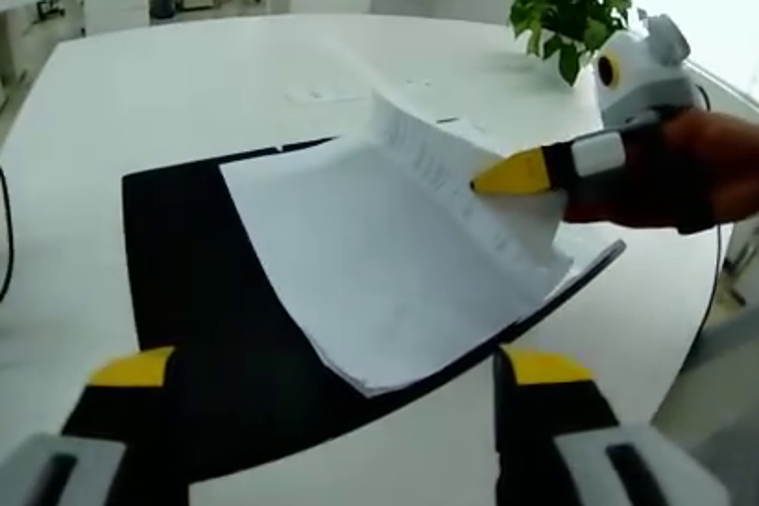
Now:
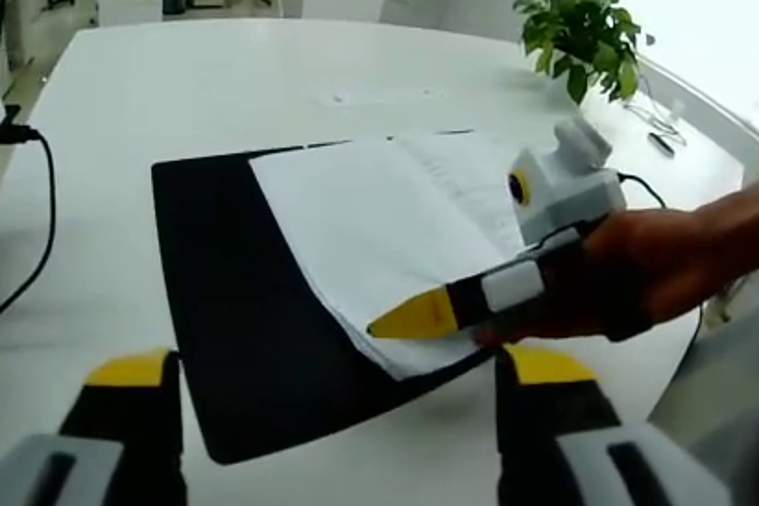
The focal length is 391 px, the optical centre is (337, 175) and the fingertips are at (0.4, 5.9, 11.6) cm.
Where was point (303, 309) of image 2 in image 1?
[272, 318]
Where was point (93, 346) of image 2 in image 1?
[65, 361]
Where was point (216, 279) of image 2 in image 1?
[183, 292]
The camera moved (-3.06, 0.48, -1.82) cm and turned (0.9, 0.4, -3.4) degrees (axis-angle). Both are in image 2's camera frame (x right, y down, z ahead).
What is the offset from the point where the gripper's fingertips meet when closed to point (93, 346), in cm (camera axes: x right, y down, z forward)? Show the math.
Same point in image 1: (65, 361)
Lens distortion: too large to triangulate
Depth ~ 21.6 cm
Right of the camera ~ -17.2 cm
Down from the camera ~ 12.0 cm
From the fingertips = (right, down, depth) - fingertips = (-17.2, 12.0, 21.6) - (0.4, 5.9, 11.6) = (-17.6, 6.1, 10.0) cm
If I closed now, would that point be between the fingertips? no
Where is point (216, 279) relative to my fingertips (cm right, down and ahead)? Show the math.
Same point in image 1: (183, 292)
Lens distortion: too large to triangulate
Depth ~ 29.2 cm
Right of the camera ~ -9.6 cm
Down from the camera ~ 8.3 cm
From the fingertips = (right, down, depth) - fingertips = (-9.6, 8.3, 29.2) - (0.4, 5.9, 11.6) = (-10.0, 2.4, 17.6) cm
If I closed now, would that point be between the fingertips? no
